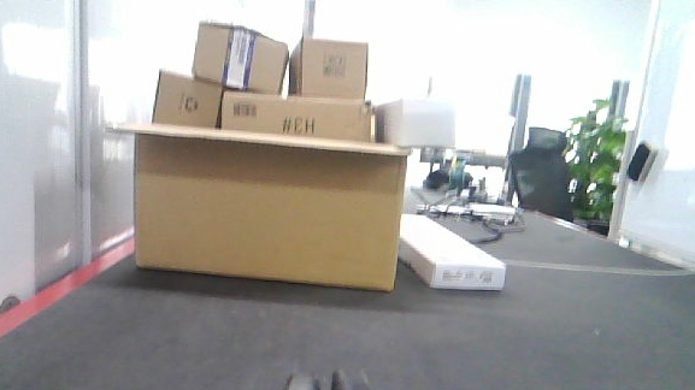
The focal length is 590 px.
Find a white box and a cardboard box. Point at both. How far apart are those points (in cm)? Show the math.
White box: pixel (412, 123), depth ≈ 88.4 cm
Cardboard box: pixel (236, 57), depth ≈ 94.4 cm
Gap in the image plane ≈ 29.5 cm
Depth gap = 94.4 - 88.4 = 6.0 cm
Straight-line distance = √(gap in the image plane² + depth gap²) = √(29.5² + 6.0²) = 30.1 cm
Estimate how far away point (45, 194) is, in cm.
90.3
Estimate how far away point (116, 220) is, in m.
1.21
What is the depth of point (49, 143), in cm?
90.4
